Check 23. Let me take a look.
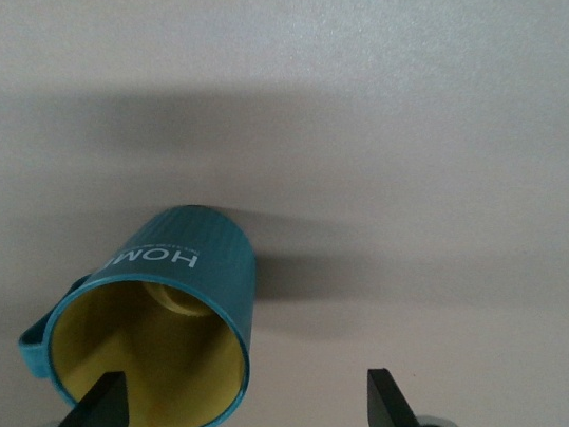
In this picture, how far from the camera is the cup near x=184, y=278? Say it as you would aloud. sixteen centimetres
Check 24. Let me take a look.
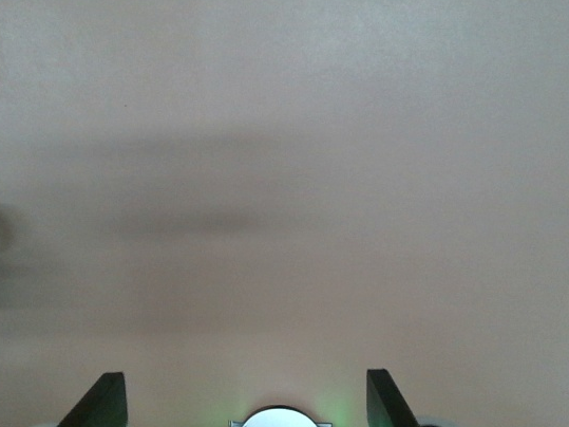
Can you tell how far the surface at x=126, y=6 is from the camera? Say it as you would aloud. fifty-two centimetres
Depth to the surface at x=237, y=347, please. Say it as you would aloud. sixty-seven centimetres
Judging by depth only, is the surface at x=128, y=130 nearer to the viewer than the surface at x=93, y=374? yes
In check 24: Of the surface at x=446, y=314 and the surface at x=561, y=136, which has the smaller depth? the surface at x=561, y=136
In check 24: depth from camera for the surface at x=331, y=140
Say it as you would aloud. fifty-six centimetres
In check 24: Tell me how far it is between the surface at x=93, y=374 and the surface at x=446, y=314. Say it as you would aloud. sixty centimetres
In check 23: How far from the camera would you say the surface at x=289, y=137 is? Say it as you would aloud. twenty-three centimetres
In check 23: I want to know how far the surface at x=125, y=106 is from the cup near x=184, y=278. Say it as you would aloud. eleven centimetres
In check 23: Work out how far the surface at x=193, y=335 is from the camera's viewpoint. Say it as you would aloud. twenty-four centimetres
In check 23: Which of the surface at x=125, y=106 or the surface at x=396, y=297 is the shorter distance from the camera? the surface at x=125, y=106
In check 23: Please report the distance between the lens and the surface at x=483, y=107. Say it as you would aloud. twenty-two centimetres
